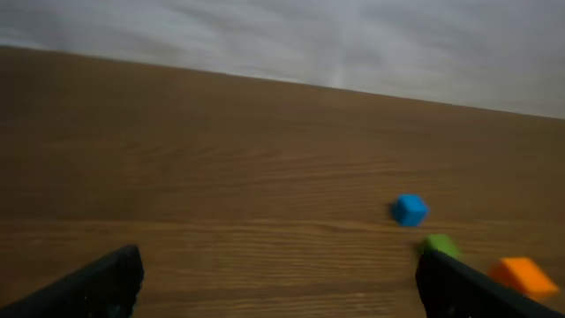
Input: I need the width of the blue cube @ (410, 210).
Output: It measures about 3.6 cm.
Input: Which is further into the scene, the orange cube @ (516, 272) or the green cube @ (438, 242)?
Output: The green cube is deeper.
